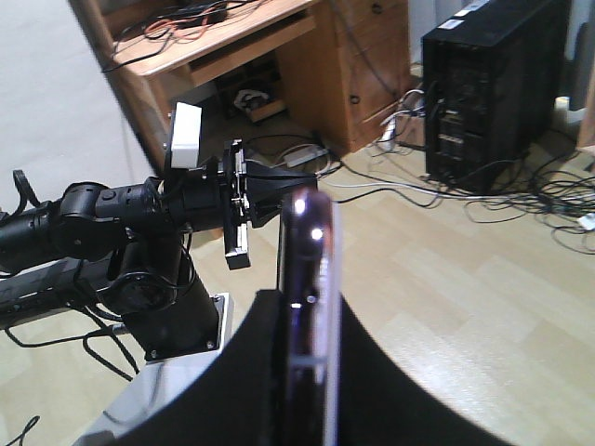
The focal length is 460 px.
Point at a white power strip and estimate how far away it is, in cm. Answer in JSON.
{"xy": [307, 153], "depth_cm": 216.1}
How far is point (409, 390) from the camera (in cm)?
7.3
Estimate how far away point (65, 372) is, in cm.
148.5
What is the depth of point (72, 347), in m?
1.563
